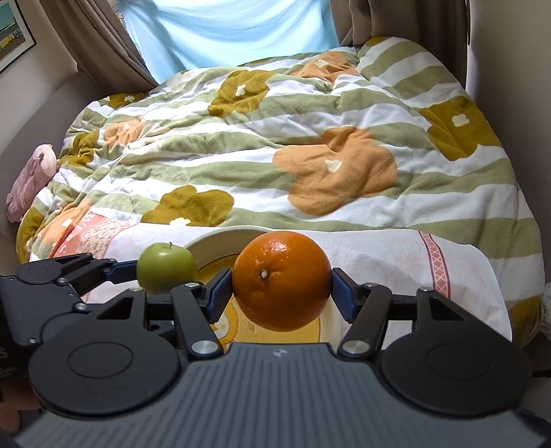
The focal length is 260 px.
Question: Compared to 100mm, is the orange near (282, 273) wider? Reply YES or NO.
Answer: NO

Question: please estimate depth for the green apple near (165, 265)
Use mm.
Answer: 169

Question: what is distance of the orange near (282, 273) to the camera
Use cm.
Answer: 11.9

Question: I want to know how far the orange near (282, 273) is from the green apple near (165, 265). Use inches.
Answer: 3.8

